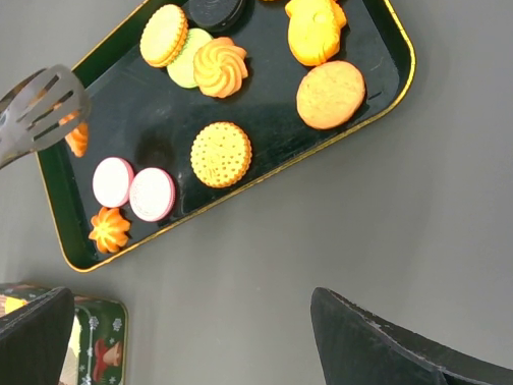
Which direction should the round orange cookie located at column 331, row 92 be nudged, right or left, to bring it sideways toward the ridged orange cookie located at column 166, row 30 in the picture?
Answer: left
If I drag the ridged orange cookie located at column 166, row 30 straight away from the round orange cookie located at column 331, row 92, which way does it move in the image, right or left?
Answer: left
